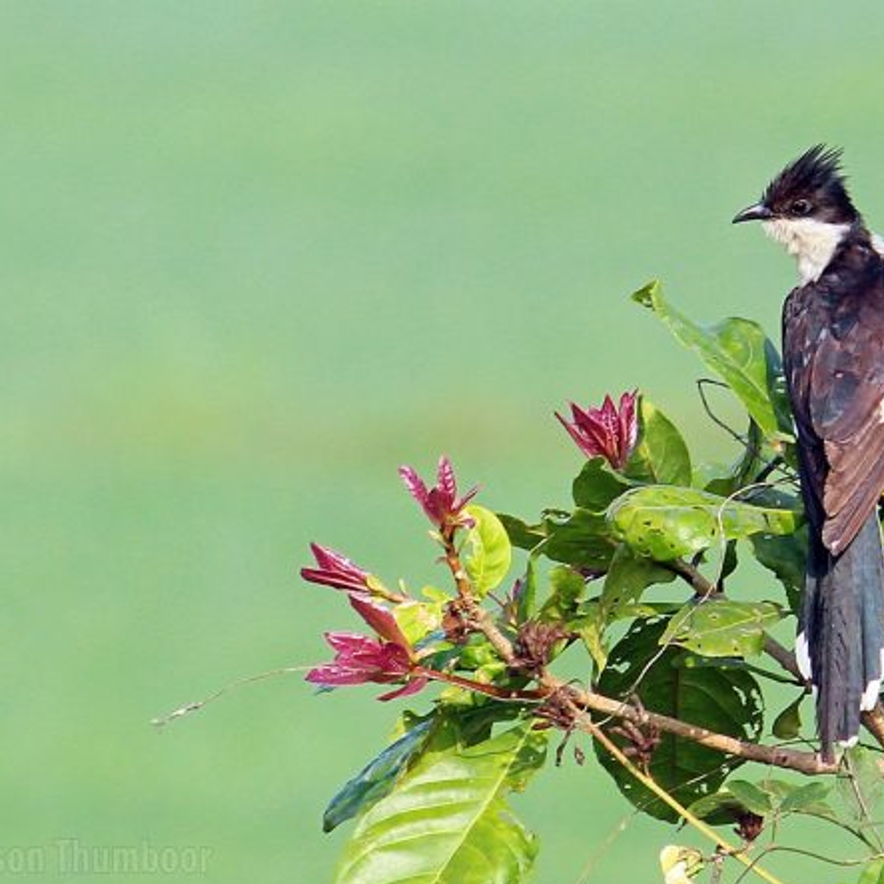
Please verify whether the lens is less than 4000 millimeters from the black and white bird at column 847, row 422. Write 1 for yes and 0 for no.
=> 1
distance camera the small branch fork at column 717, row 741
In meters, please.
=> 1.382 meters from the camera.
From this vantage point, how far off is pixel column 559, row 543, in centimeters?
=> 144.2 centimeters or so.
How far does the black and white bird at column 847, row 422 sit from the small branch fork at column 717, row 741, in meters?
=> The distance is about 0.433 meters.
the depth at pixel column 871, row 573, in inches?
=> Its depth is about 60.7 inches.
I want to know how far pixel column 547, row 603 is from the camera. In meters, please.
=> Close to 1.421 meters.
